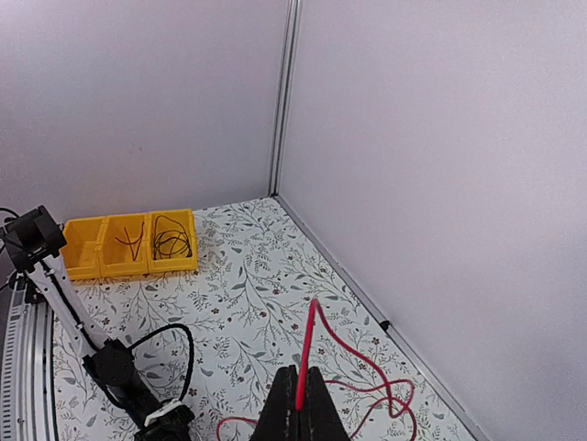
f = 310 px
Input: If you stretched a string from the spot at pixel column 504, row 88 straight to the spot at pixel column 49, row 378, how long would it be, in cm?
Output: ~93.7 cm
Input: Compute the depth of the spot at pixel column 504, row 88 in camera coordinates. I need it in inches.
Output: ~14.2 in
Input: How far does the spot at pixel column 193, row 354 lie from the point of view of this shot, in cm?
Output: ~55.3 cm
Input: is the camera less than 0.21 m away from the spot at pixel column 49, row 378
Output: No
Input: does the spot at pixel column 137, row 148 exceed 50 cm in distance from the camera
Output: Yes
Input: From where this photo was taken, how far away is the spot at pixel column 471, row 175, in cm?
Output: ~44.9 cm
